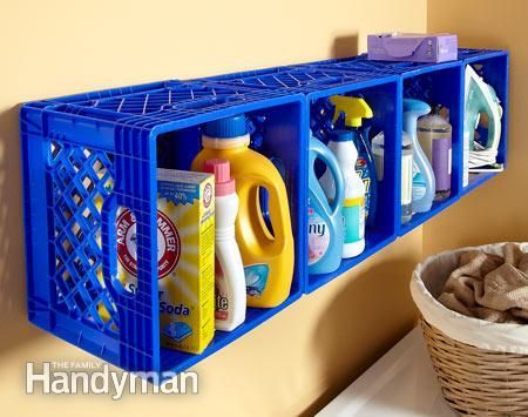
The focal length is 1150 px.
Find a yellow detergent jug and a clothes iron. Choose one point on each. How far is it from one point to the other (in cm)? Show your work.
Yellow detergent jug: pixel (250, 219), depth ≈ 175.3 cm
Clothes iron: pixel (471, 123), depth ≈ 246.7 cm
Offset in the image plane ≈ 50.4 cm
Depth offset = 246.7 − 175.3 = 71.4 cm
Distance = √(offset in the image plane² + depth offset²) = √(50.4² + 71.4²) = 87.4 cm
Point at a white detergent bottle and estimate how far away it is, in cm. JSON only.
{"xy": [227, 250], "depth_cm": 163.1}
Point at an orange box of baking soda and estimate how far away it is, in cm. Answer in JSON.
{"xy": [178, 257], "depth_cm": 156.7}
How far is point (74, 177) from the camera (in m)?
1.571
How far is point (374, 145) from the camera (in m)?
2.092
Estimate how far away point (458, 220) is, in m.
2.731
